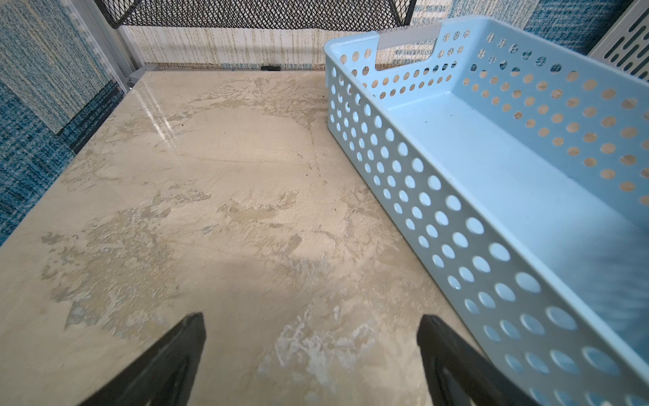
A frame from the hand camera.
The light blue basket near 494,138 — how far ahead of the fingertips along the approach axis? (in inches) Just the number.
7.7

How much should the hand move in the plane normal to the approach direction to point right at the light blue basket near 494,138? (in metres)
0.202 to the right, 0.028 up

